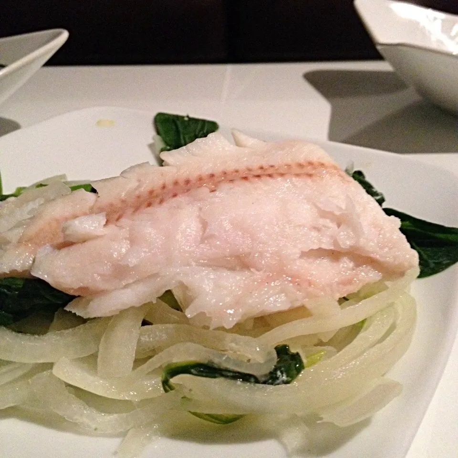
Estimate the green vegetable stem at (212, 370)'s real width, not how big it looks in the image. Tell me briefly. Maybe 15 mm.
